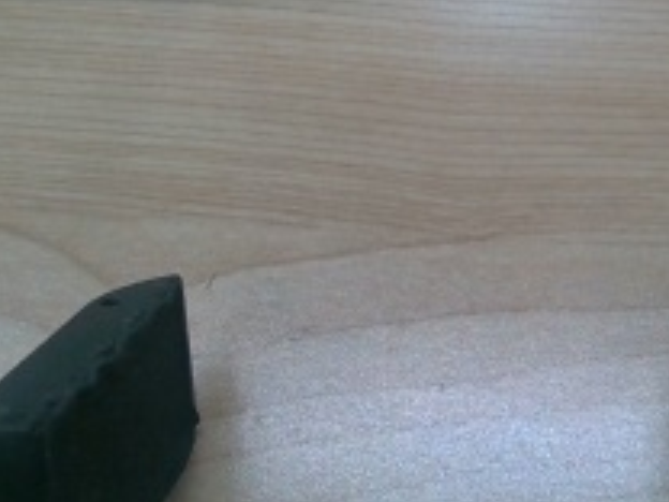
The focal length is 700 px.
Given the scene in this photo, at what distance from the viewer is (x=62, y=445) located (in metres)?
0.07

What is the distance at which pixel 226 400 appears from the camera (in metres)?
0.11

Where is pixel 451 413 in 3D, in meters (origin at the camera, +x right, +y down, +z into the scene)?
(0.018, 0.024, 0.103)

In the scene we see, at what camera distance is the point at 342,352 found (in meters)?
0.11

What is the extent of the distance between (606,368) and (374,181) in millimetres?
51

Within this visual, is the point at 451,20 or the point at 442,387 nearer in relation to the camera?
the point at 442,387

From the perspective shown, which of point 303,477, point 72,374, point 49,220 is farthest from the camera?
point 49,220

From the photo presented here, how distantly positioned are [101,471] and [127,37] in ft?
0.33

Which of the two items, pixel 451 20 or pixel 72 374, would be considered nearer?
pixel 72 374

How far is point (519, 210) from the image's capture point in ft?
0.39

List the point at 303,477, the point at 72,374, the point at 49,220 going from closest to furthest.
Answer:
1. the point at 72,374
2. the point at 303,477
3. the point at 49,220

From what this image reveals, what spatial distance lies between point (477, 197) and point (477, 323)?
0.02 metres

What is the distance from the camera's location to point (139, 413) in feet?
0.26

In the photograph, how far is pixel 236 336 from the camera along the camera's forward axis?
113 mm

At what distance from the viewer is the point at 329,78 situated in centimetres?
13.8

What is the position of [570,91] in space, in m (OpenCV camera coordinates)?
(0.046, -0.031, 0.132)

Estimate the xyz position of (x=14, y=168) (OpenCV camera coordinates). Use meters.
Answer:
(-0.057, -0.015, 0.133)

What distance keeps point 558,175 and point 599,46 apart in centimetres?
3.3

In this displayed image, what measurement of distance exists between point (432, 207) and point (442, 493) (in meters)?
0.05

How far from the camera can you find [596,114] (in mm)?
129

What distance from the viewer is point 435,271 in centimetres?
11.5

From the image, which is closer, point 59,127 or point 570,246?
point 570,246

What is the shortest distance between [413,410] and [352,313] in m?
0.02
